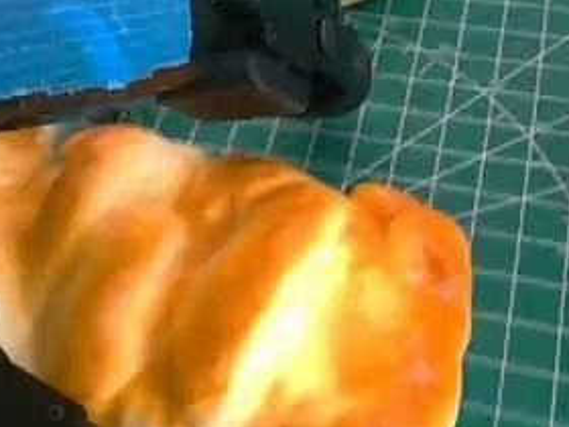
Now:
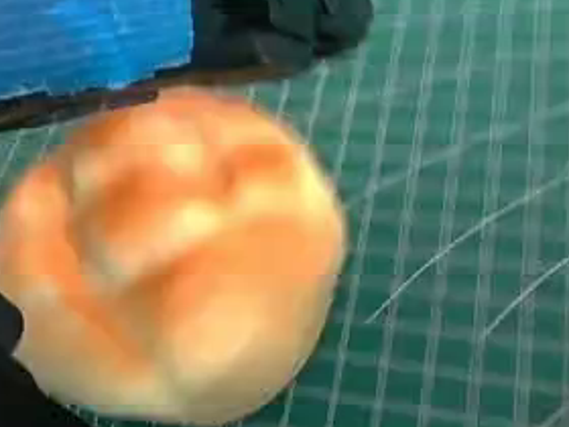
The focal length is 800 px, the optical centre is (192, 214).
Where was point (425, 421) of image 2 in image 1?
[508, 9]
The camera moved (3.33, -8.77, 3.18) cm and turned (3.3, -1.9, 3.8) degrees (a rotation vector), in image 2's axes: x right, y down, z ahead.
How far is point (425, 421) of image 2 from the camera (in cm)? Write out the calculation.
In image 1: (508, 9)
Lens distortion: small
Corrected for the turn = (508, 9) rotated by (-3.3, 1.9, -3.8) degrees = (522, 34)
Shift in y = 34 - 421 = -387 px
Pixels from centre = 34 - 214 = -180 px
Depth = (focal length * move down - pixels from centre * move ahead) / shift = (800 * (-8.77) - (-180) * 3.18) / (-387) = (-7016 - (-572.4)) / (-387) = -6443.6 / (-387) = 16.7 cm
